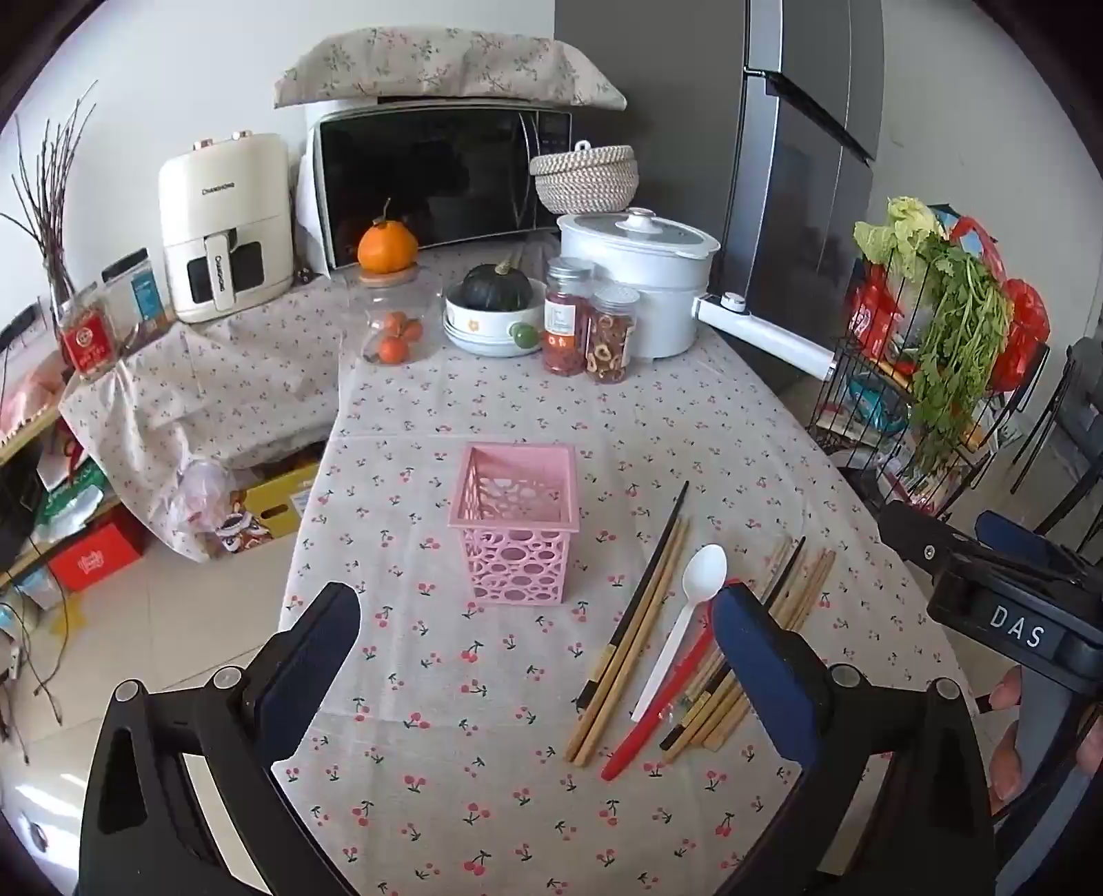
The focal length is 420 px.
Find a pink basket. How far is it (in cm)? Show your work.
Position in the image: (515, 505)
Endpoints: (512, 603), (515, 444)
Apparent size = √((515 − 512)² + (603 − 444)²) = 159 px
True size ≈ 11.7 cm
Distance from the camera = focal length × true size ÷ apparent size = 420 × 11.7 ÷ 159 = 30.9 cm
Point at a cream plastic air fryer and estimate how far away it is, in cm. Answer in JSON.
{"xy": [224, 194], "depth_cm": 39.2}
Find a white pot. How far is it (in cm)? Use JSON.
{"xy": [656, 256], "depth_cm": 46.3}
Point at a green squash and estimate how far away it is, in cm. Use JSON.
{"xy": [491, 287], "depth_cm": 53.6}
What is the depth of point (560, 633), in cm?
29.3
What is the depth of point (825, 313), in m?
1.06
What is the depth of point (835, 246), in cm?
86.1
